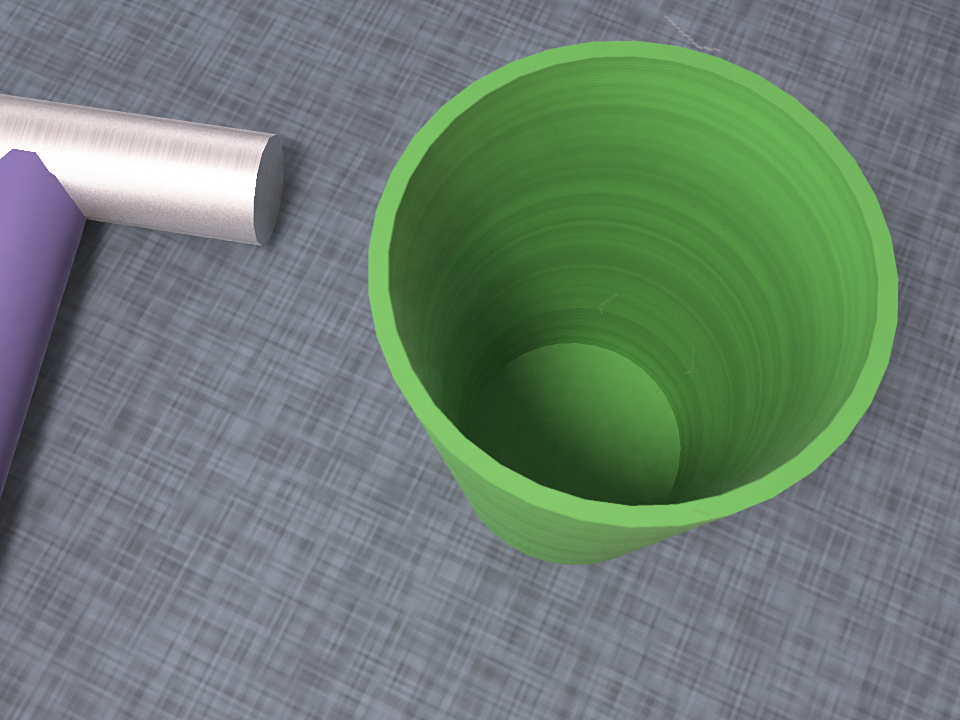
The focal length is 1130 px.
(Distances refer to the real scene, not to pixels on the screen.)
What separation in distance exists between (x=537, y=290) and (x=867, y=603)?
0.338ft

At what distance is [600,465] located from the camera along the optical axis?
0.261m

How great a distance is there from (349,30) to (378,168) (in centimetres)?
4.3

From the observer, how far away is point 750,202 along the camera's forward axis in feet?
0.652

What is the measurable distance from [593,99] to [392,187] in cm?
4.1

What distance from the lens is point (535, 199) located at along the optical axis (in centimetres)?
21.3

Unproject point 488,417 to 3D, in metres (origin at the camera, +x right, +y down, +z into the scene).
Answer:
(0.002, 0.013, 0.265)

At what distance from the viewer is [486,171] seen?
7.73 inches

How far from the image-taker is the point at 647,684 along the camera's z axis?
0.817ft

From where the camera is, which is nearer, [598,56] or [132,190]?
[598,56]

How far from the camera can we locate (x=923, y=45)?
1.001 feet

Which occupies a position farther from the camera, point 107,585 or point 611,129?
point 107,585

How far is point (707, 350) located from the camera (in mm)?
238

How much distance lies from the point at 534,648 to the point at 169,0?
0.197 m

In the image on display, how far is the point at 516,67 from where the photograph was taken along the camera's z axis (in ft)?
0.592

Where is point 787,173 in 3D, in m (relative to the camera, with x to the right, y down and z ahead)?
(0.051, -0.031, 0.187)

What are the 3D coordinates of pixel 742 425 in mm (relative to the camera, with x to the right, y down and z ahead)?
(51, 13, 219)

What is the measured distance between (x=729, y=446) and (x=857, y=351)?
57 mm

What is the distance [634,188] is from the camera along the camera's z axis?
0.698 ft

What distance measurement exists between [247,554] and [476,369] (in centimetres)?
6.7
